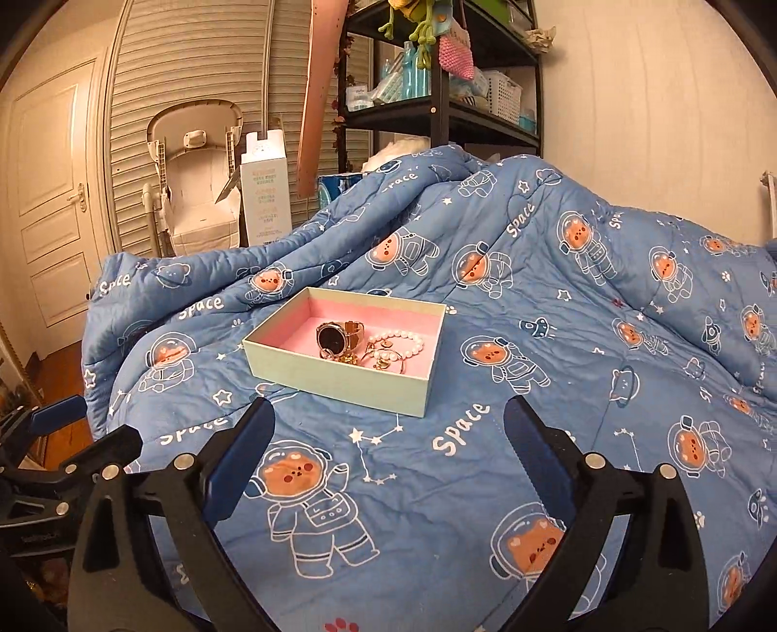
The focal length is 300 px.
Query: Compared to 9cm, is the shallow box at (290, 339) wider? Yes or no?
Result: Yes.
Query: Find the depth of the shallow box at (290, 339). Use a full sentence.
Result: Along the camera's viewing axis, the shallow box at (290, 339) is 38.7cm out.
